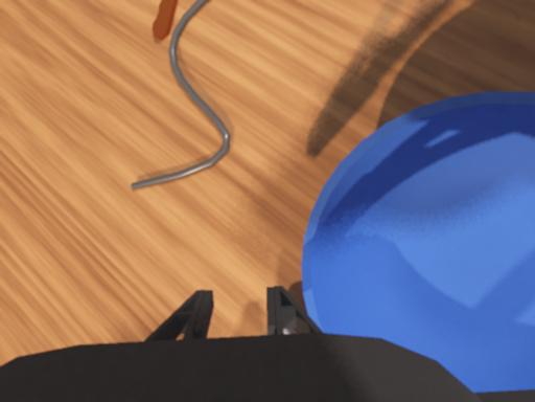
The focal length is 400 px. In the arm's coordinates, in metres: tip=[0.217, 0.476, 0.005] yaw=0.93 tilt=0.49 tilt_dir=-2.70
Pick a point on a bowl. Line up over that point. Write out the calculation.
Bowl: at (435, 239)
Spot straight below the gripper: (281, 274)
Offset right in the image: about 0.056 m
Offset up in the image: about 0.015 m
Image right, in the arm's axes = (cos(yaw), sin(yaw)) = (cos(0.93), sin(0.93)) = (0.598, 0.802)
Image up, in the arm's axes = (-sin(yaw), cos(yaw)) = (-0.802, 0.598)
Move = offset right * image right + offset up * image up = 0.056 * (0.598, 0.802) + 0.015 * (-0.802, 0.598) = (0.021, 0.054) m
New position = tip + move = (0.217, 0.476) + (0.021, 0.054) = (0.238, 0.530) m
Length of the move = sqrt(0.021^2 + 0.054^2) = 0.058 m
Lined up to begin with (within 0.02 m)? 0.058 >= 0.02, so no
